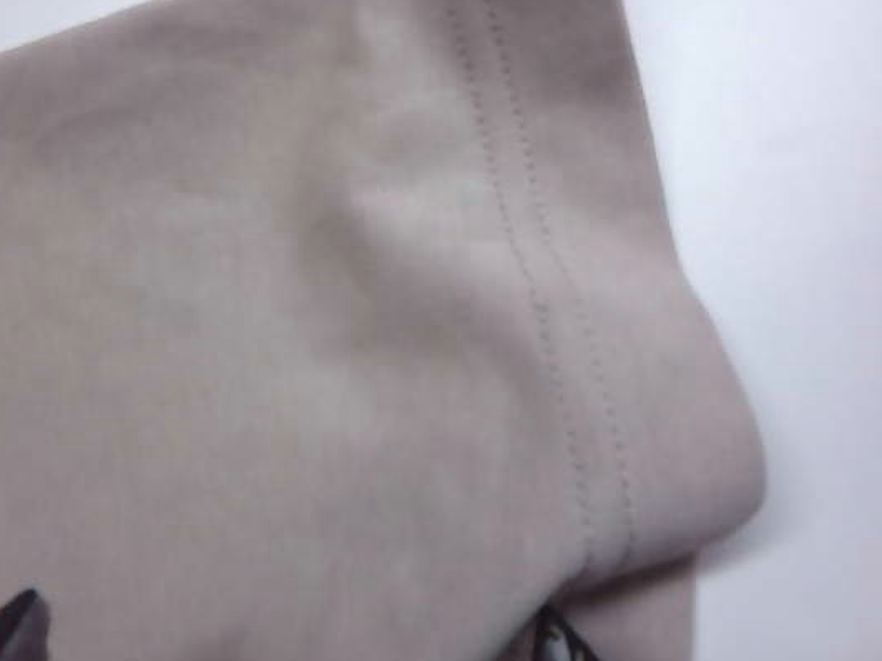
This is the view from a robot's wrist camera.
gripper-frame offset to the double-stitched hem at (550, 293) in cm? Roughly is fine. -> Right: 4 cm, up: 2 cm, forward: 4 cm.
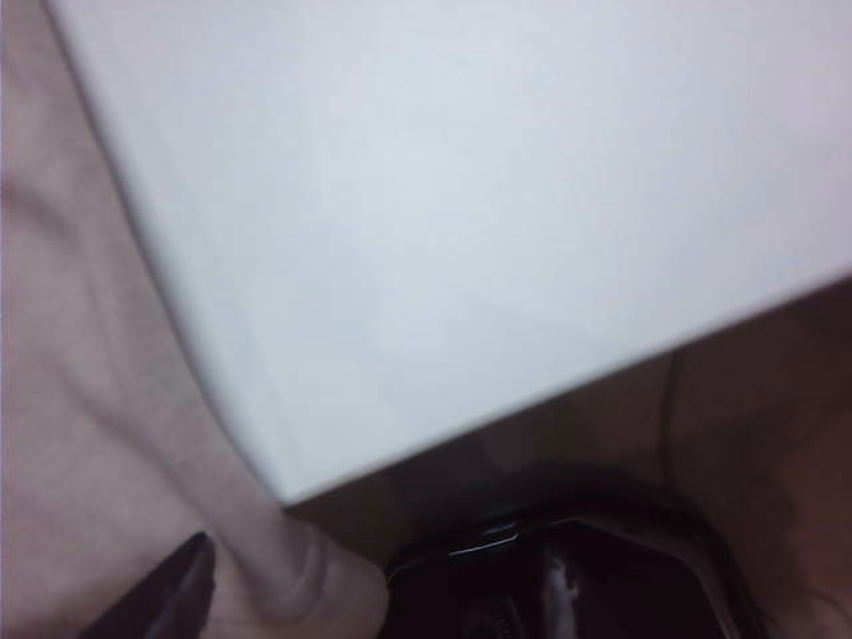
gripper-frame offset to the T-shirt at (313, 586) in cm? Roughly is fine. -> Left: 1 cm, down: 2 cm, forward: 1 cm.
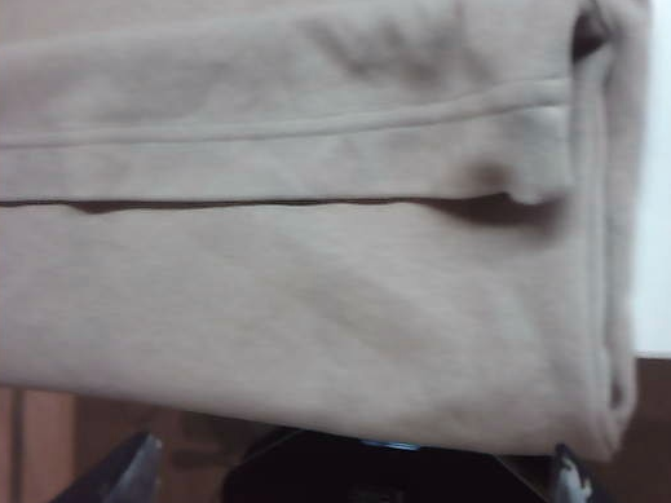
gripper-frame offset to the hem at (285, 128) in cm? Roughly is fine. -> Left: 3 cm, up: 1 cm, forward: 11 cm.
